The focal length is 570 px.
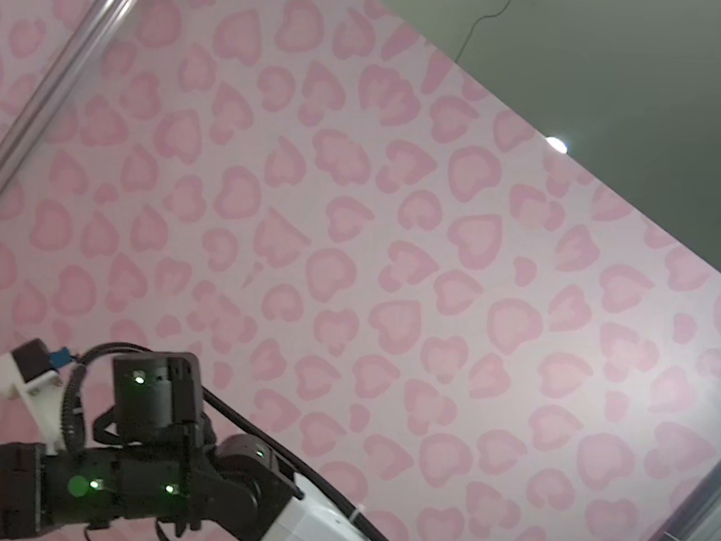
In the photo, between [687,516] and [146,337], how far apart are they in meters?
0.755

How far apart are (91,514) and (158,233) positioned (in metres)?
0.479

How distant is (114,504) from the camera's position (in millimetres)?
396

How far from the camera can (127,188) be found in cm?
80.5

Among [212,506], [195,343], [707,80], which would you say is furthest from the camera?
[707,80]

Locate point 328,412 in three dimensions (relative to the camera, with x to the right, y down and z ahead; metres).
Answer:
(-0.051, 0.191, 0.804)

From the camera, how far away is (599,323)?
0.842 metres

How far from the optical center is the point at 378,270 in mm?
829

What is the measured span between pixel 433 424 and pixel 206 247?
0.399 meters

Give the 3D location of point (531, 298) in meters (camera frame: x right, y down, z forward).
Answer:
(0.221, 0.042, 0.841)

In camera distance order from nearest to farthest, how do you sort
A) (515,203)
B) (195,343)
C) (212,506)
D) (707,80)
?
1. (212,506)
2. (195,343)
3. (515,203)
4. (707,80)

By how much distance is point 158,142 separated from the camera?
2.672 ft

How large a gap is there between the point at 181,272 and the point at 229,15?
1.131ft

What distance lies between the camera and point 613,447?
82.3 cm

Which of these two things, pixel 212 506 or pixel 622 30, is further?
pixel 622 30

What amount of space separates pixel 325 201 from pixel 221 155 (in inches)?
6.38

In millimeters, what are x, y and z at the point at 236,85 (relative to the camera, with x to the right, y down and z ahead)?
(-184, -243, 831)

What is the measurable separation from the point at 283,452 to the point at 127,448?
0.130m

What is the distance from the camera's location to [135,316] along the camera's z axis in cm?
79.2

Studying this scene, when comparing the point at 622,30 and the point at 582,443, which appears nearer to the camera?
the point at 582,443

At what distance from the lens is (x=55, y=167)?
796 millimetres

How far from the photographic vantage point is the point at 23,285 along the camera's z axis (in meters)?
0.779

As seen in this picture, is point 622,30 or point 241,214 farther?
point 622,30
